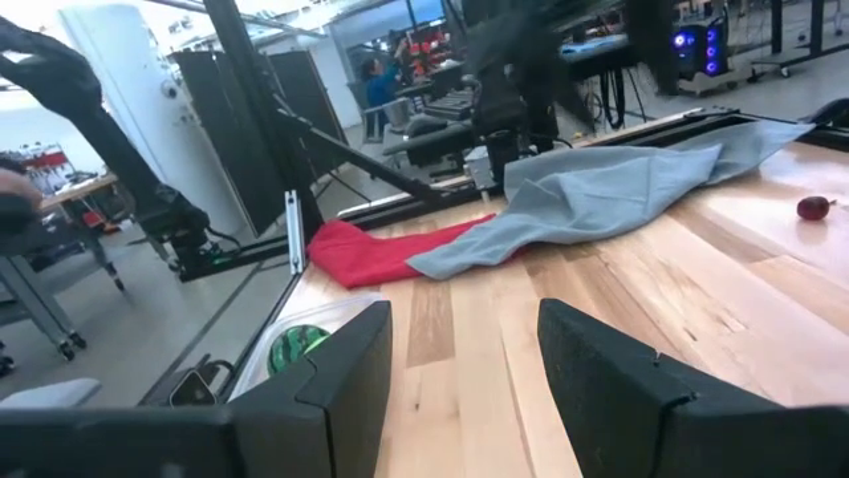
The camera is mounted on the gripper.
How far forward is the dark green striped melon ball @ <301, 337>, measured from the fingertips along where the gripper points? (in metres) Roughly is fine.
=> Around 0.22 m.
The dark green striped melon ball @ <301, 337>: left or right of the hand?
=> Left.
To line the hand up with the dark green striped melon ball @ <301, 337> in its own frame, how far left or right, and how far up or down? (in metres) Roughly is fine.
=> Left by 0.12 m, then down by 0.15 m.
